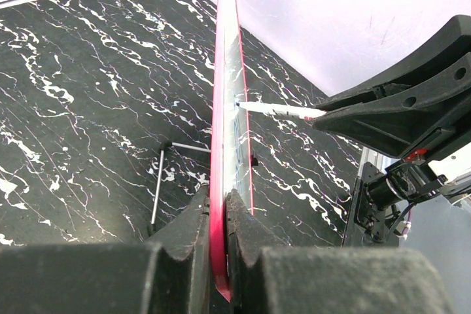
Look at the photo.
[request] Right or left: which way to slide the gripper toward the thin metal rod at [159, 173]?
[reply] My answer: left.
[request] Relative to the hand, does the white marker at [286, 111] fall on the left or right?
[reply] Hmm, right.
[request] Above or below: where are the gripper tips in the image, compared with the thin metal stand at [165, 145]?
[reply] In the image, the gripper tips are below the thin metal stand at [165, 145].
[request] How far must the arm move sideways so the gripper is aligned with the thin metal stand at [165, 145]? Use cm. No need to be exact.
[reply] Around 9 cm left.
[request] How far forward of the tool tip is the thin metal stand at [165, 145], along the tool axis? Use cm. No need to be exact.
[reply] 22 cm from the fingertips.
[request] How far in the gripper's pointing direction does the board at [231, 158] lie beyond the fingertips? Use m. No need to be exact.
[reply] Approximately 0.01 m.
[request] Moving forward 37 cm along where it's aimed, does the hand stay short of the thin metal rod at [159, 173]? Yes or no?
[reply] no
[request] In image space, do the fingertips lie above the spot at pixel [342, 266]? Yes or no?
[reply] Yes.
